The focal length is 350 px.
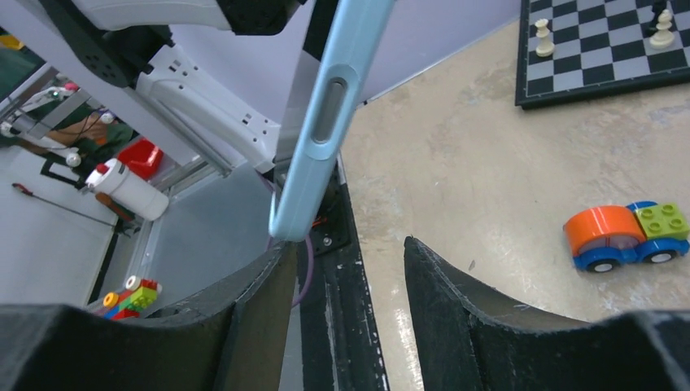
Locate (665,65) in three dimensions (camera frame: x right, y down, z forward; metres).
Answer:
(0.392, -0.168, 0.437)

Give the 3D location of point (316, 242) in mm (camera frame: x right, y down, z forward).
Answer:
(-58, 68, 579)

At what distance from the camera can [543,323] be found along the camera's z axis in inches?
2.46

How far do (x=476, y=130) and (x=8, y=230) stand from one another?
2945 millimetres

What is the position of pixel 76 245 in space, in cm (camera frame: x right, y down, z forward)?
(-203.5, 33.3, 257.7)

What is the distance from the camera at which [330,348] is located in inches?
18.07

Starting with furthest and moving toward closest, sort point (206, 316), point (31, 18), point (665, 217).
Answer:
1. point (31, 18)
2. point (665, 217)
3. point (206, 316)

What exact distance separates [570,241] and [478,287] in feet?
1.102

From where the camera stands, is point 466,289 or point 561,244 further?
point 561,244

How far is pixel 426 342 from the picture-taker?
0.353ft

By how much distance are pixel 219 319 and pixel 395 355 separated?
15.41 inches

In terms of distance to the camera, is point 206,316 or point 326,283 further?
point 326,283

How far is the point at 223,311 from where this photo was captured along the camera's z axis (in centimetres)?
7.5

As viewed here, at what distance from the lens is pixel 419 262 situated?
0.116m

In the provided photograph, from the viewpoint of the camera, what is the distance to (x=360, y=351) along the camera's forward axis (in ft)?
1.443

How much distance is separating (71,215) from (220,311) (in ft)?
10.777

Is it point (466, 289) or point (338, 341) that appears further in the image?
point (338, 341)

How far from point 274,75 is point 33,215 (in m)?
2.643

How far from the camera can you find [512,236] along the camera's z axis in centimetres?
43.2

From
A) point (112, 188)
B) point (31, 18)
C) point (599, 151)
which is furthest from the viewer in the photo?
point (112, 188)

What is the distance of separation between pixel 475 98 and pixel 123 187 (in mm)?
795

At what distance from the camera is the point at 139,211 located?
2.859ft

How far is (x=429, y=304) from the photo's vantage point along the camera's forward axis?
10.4 centimetres
